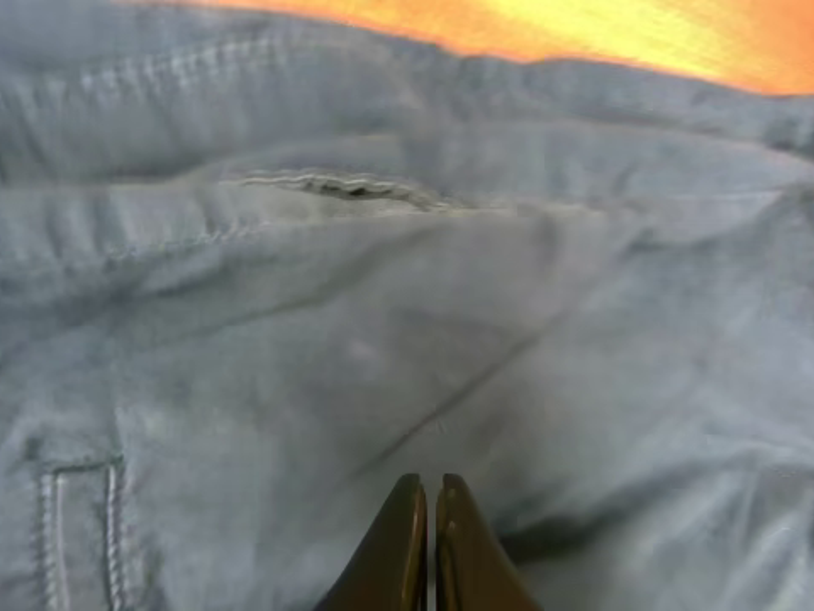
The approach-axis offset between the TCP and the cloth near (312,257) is 105 mm.
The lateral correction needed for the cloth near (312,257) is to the left.
